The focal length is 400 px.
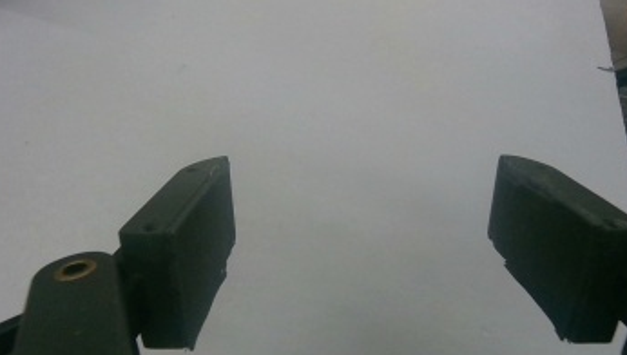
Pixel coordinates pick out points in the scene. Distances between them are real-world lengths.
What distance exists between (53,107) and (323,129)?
0.132 m

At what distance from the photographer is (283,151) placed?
0.188 m

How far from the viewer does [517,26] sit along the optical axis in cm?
25.6

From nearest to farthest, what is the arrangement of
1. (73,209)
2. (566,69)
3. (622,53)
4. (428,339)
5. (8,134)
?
(428,339) < (73,209) < (8,134) < (566,69) < (622,53)

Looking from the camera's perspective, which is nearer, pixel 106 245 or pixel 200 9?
pixel 106 245

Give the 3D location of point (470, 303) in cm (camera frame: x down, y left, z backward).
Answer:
(4.8, -6.0, -14.7)

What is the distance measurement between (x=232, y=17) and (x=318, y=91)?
8.4cm

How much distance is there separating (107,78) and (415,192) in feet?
0.554

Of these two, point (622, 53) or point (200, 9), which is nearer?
point (200, 9)

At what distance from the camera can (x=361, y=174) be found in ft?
0.597

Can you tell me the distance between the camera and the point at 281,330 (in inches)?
5.44

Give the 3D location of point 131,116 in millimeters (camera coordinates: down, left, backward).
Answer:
(-29, 88, -197)

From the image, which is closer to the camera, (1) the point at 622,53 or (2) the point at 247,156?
(2) the point at 247,156

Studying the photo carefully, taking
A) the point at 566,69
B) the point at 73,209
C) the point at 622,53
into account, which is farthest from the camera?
the point at 622,53

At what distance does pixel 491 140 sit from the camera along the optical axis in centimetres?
19.8

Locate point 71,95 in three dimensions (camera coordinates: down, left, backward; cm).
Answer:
(-4.1, 12.1, -20.4)

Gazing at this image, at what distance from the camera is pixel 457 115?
208mm

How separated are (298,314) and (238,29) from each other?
0.581 feet

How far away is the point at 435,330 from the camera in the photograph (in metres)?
0.140

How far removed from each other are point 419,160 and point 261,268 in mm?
91

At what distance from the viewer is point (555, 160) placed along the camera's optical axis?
191 mm

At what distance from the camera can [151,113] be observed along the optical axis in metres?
0.198
